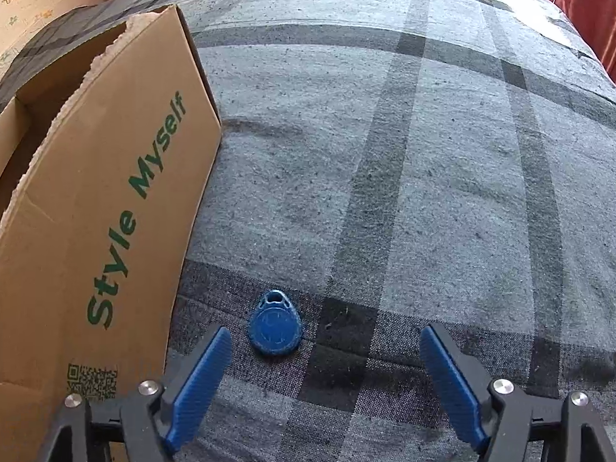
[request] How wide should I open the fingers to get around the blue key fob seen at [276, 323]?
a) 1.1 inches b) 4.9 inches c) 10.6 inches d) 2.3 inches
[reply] a
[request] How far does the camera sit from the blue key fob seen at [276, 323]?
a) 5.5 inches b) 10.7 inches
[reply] a
